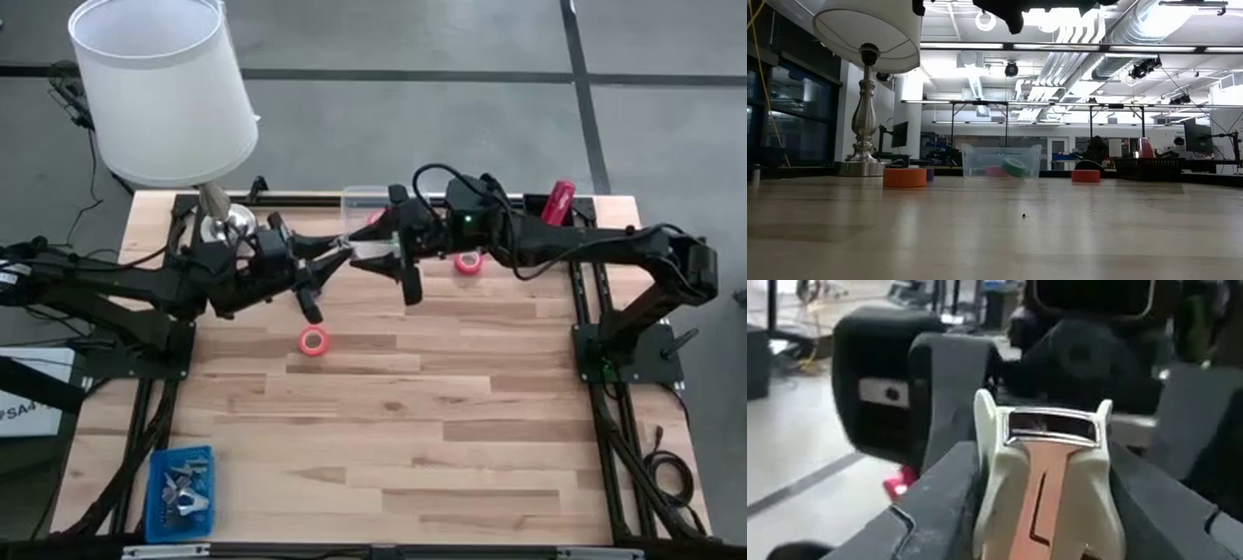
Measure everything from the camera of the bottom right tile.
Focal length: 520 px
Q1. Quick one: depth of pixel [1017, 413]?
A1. 9.3 cm.

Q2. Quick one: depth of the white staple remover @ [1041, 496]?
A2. 9.3 cm.

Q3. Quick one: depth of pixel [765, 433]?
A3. 318.1 cm.

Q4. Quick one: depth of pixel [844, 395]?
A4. 20.7 cm.

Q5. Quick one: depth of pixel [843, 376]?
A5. 20.4 cm.

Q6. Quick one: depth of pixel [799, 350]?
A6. 438.7 cm.

